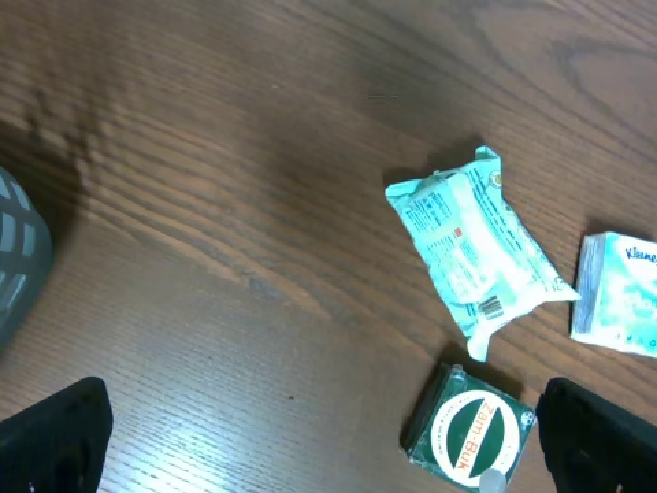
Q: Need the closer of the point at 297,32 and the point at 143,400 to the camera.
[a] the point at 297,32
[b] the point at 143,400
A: b
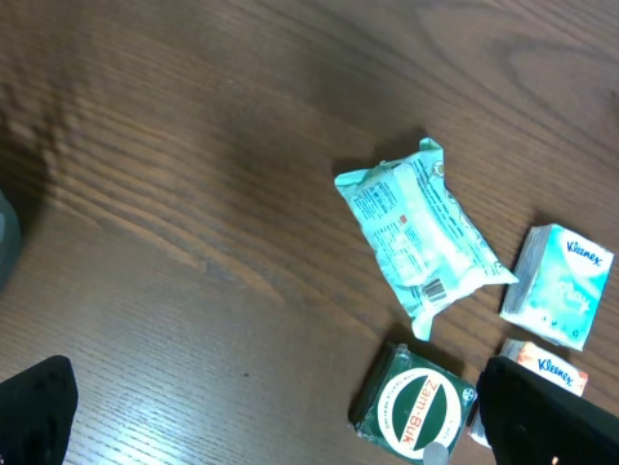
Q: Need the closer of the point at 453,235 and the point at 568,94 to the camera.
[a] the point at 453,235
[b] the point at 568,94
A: a
